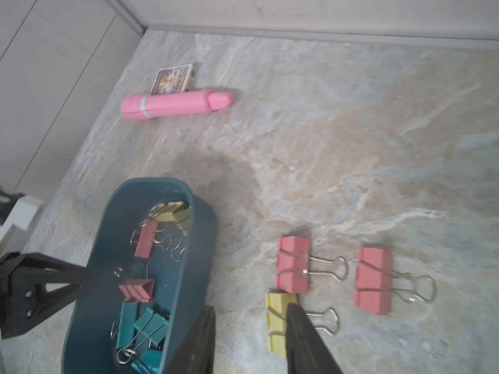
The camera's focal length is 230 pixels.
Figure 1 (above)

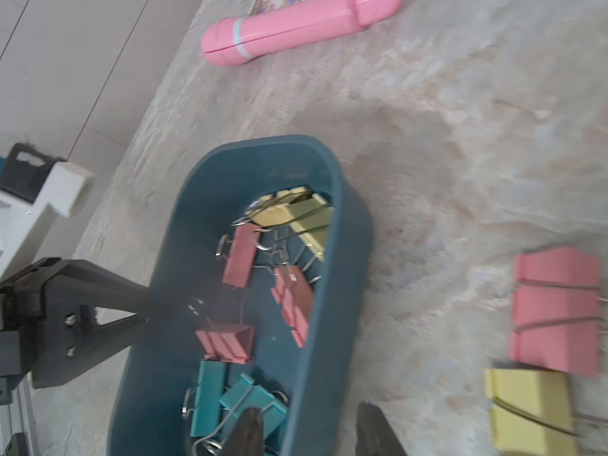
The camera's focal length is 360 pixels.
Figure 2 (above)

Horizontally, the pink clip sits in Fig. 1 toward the left.
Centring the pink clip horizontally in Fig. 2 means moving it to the left.
